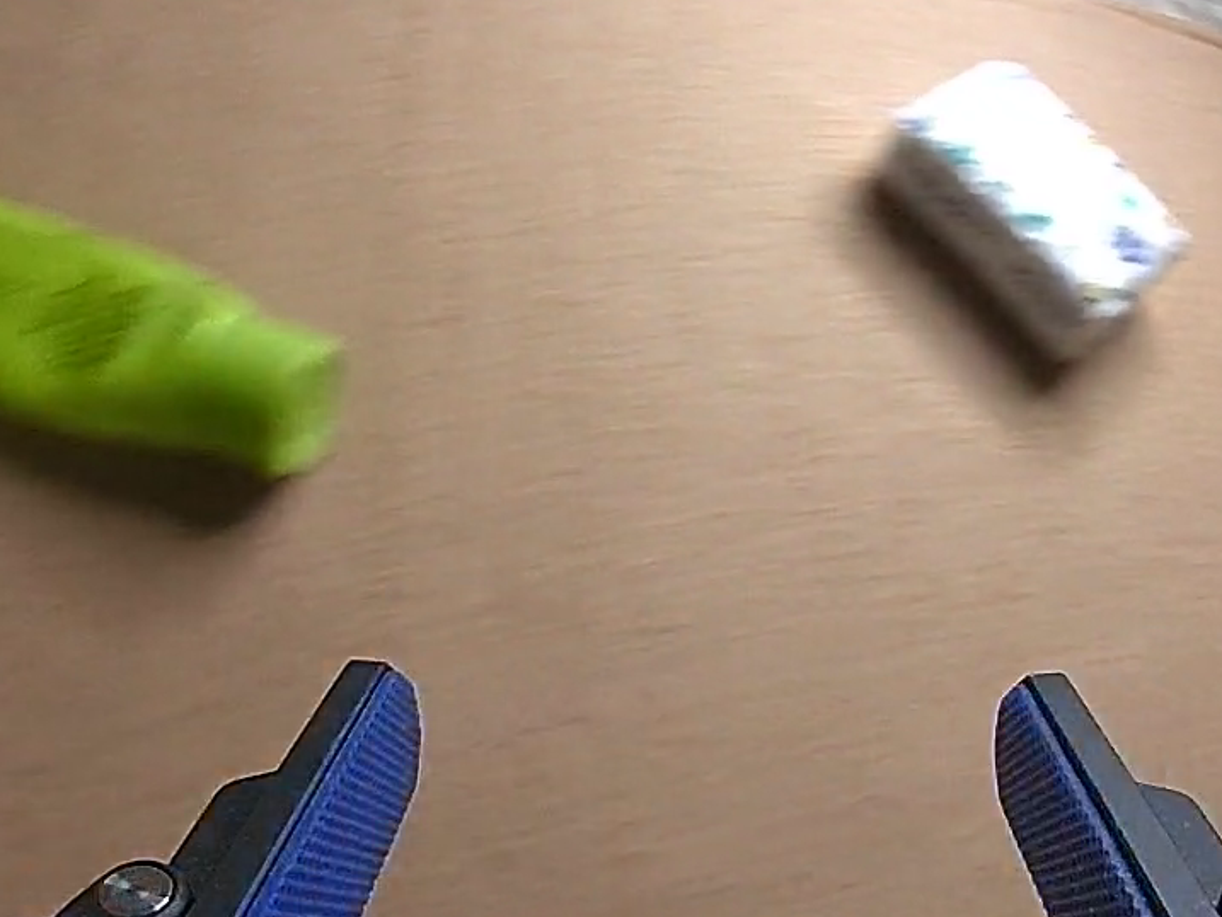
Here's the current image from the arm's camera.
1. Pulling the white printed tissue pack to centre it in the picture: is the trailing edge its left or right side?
right
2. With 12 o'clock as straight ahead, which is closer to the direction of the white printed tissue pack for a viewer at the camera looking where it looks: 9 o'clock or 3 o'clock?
3 o'clock
